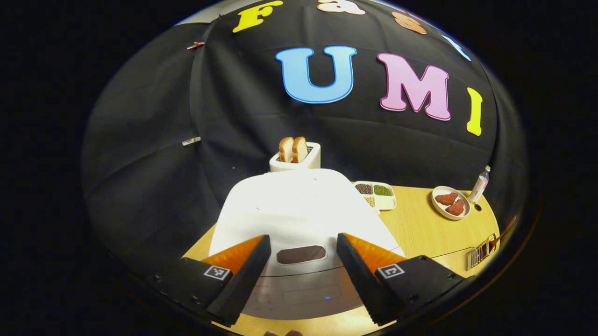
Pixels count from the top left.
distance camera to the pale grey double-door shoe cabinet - Pale grey double-door shoe cabinet not found
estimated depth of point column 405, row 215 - 38 cm
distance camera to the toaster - 48 cm
